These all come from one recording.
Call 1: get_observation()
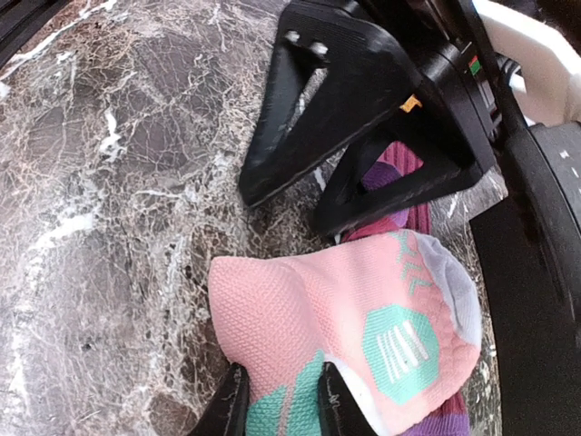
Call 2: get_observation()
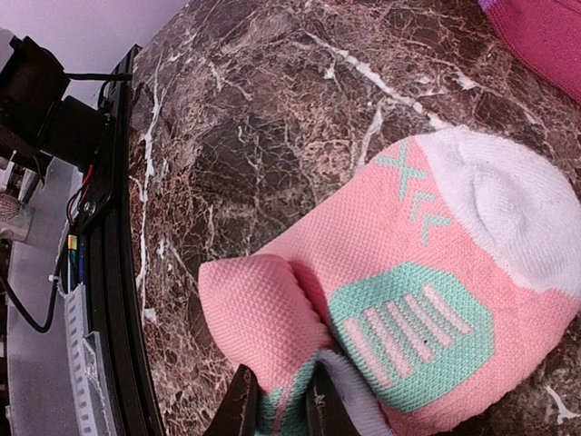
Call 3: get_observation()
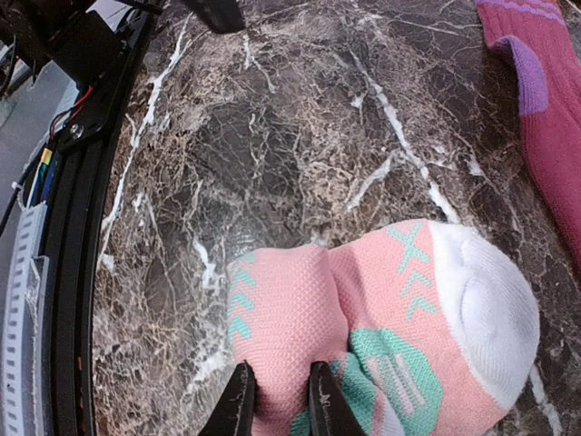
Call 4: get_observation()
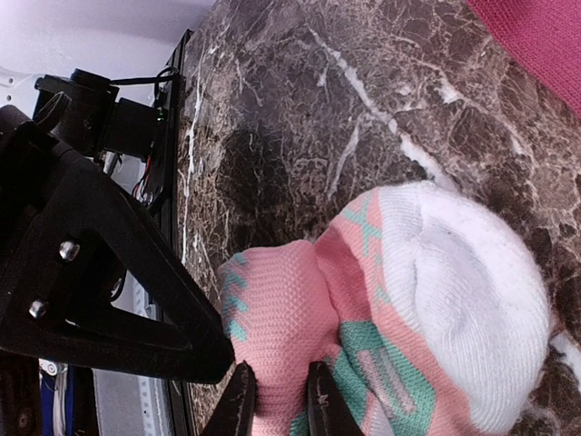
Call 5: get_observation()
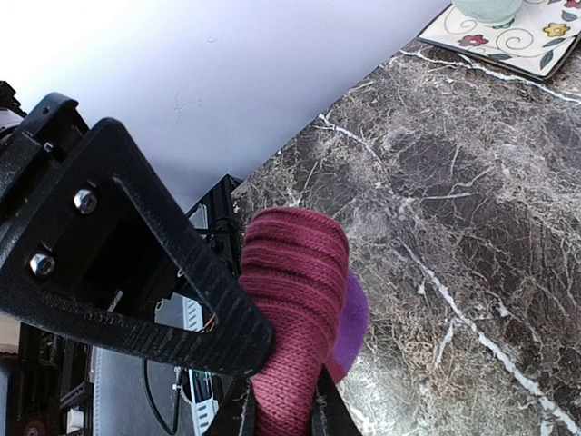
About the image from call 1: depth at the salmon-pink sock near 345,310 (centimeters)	12
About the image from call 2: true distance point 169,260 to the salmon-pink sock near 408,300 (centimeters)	14
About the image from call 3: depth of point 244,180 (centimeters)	16
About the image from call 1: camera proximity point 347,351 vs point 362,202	point 347,351
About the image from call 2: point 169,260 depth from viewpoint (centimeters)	18
